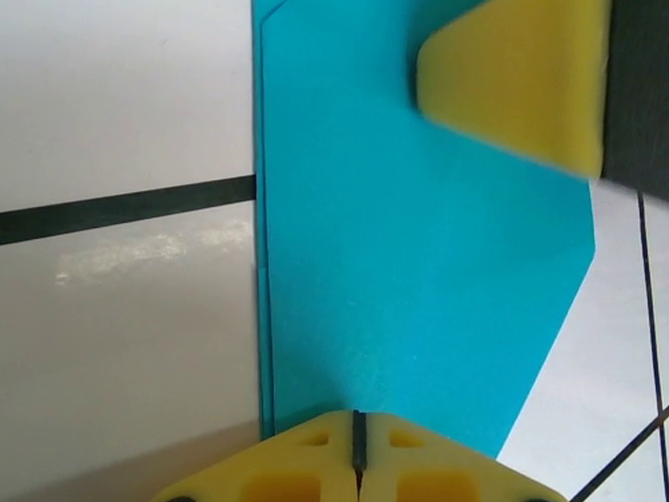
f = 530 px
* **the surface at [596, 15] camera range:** 3 inches
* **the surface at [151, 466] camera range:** 3 inches
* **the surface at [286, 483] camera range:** 3 inches
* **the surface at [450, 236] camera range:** 4 inches
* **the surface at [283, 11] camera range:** 3 inches
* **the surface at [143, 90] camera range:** 3 inches
